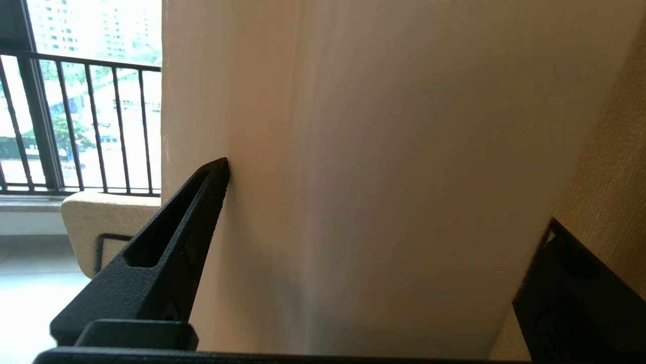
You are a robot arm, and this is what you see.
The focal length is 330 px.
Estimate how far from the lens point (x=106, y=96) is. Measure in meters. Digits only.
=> 1.73
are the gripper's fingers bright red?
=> no, the gripper's fingers are black.
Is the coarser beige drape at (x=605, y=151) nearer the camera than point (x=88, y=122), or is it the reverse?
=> coarser beige drape at (x=605, y=151)
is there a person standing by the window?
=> no, nobody's there
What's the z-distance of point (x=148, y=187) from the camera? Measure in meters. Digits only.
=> 1.98
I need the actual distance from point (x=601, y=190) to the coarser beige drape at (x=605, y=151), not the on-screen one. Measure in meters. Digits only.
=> 0.02
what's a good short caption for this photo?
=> gripper up close to a smooth beige surface
